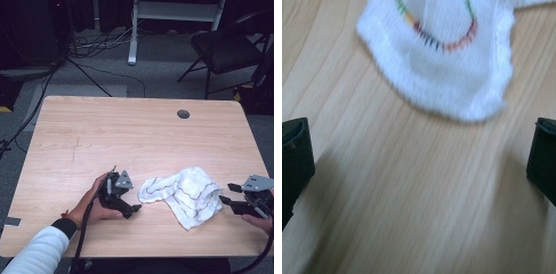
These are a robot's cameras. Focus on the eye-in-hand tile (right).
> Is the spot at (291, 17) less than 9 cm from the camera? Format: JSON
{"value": false}
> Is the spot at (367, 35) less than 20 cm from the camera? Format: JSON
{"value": true}
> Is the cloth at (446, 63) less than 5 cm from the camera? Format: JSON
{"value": false}
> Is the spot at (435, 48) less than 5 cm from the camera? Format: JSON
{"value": false}
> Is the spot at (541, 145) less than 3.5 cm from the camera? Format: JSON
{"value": false}
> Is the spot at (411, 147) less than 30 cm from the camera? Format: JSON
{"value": true}
